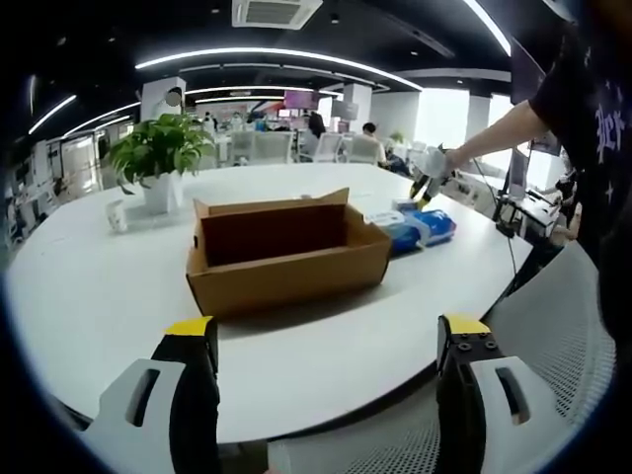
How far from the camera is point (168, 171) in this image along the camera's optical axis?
18.06 inches

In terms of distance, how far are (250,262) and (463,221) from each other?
2.322 feet

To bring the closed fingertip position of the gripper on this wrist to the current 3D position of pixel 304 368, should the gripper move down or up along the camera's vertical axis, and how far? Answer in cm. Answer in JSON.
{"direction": "down", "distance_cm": 11.3}

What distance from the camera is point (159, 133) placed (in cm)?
38.4

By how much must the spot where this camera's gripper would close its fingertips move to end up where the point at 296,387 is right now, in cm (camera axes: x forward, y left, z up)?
(5.8, 2.9, -12.5)

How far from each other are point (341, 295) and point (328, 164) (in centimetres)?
104.2

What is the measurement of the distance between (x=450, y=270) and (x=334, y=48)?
17.033 feet

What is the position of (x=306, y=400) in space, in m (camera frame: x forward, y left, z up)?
(0.169, 0.020, -0.184)

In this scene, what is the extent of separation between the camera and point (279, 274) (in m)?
0.249

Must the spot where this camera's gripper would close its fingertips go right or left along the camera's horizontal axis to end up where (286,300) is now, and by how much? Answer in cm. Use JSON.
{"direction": "left", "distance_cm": 5.1}

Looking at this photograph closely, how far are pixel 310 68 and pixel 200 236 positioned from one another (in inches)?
238.32

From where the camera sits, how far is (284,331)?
252mm

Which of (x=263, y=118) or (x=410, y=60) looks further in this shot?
(x=263, y=118)

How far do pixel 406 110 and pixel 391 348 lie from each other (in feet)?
21.656

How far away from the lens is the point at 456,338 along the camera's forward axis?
7.6 cm

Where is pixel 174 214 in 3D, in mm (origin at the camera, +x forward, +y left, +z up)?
(510, 453, 43)

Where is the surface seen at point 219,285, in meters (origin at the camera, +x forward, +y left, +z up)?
(0.221, 0.126, -0.068)

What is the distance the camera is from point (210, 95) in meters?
4.961

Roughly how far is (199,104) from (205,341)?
24.735 ft

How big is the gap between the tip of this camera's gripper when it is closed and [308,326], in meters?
0.163

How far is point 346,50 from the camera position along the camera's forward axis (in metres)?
3.544

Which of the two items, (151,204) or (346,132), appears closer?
(151,204)

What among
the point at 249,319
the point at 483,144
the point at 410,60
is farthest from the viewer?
the point at 410,60

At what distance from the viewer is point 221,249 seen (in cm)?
34.8

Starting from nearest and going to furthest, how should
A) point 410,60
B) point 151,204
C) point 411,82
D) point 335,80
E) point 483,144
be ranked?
point 483,144 < point 151,204 < point 410,60 < point 411,82 < point 335,80

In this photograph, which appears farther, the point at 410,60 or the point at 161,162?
the point at 410,60

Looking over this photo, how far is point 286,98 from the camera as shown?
2963mm
